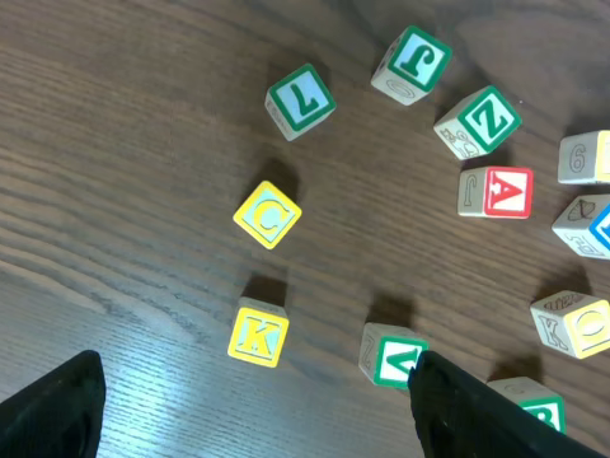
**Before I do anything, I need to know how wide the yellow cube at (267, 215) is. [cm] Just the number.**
2.9

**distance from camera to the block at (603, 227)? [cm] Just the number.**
24.8

